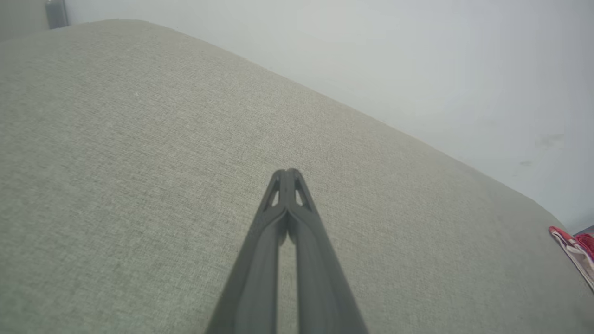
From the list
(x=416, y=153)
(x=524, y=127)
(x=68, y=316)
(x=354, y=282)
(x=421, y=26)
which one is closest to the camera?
(x=68, y=316)

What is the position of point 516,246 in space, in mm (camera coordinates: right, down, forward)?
(325, 128, 319)

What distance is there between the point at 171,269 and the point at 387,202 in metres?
0.230

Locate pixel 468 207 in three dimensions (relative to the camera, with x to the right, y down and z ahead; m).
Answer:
(0.258, 0.073, 0.335)

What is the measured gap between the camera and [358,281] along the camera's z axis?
0.627 feet

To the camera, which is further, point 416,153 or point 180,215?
point 416,153

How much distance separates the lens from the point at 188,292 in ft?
0.474

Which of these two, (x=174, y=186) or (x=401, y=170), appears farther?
(x=401, y=170)

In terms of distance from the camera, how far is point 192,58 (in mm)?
349

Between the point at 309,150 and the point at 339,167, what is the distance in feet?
0.141

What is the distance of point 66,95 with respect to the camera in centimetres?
20.6

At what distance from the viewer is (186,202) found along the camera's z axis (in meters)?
0.180

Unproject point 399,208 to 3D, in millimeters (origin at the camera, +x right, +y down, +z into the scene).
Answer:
(123, 59, 271)

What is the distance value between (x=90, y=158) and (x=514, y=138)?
3.112ft

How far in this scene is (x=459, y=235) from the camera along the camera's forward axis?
27.9 centimetres

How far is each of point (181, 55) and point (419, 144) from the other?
1.501 feet

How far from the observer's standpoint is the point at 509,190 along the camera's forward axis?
0.482 metres

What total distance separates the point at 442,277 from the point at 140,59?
0.447 meters

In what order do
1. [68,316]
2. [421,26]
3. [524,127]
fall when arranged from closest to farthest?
[68,316]
[421,26]
[524,127]

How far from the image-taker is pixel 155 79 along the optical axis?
271 millimetres

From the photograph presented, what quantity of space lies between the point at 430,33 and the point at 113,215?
0.681 metres

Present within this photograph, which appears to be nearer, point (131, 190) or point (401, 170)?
point (131, 190)

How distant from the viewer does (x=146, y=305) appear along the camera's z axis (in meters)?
0.132
